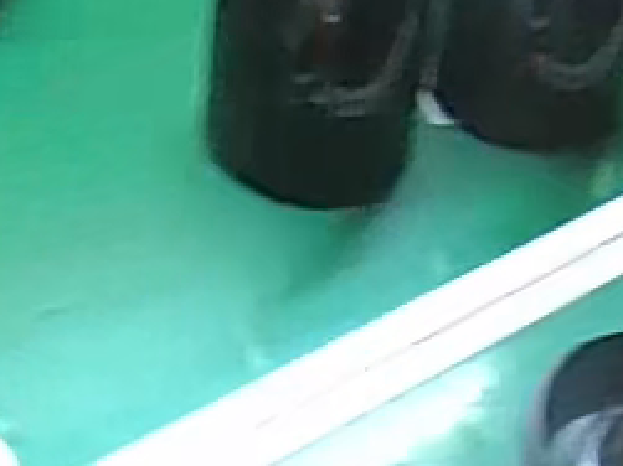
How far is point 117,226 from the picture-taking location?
85.3cm

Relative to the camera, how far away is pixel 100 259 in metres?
0.83

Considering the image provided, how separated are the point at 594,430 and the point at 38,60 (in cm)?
49.7

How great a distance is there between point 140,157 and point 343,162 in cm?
14.4

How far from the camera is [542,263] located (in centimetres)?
80.4

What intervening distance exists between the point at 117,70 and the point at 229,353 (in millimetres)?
233

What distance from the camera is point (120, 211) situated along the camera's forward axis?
2.836 ft

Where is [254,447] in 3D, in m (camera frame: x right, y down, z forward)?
(-0.029, 0.107, 0.714)

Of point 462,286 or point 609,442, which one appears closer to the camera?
point 609,442

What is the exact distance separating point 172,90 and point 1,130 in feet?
0.39

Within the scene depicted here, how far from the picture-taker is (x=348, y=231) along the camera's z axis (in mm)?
871

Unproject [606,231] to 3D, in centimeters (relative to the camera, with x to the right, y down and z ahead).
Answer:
(17.2, -0.1, 83.7)

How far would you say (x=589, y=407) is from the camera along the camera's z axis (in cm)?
65.9

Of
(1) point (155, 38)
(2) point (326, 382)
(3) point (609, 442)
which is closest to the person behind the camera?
(3) point (609, 442)

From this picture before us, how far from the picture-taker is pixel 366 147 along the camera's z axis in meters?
0.83

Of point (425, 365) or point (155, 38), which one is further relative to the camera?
point (155, 38)

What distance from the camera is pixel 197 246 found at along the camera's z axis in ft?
2.81

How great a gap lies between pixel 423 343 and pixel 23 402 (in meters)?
0.21

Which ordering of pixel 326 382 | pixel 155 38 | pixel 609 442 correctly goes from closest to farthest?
1. pixel 609 442
2. pixel 326 382
3. pixel 155 38

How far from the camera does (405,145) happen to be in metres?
0.86

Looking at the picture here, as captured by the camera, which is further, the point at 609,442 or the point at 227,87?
the point at 227,87

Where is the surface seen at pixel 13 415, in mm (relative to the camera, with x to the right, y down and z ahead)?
(-152, 93, 720)

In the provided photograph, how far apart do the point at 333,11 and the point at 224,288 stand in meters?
0.23
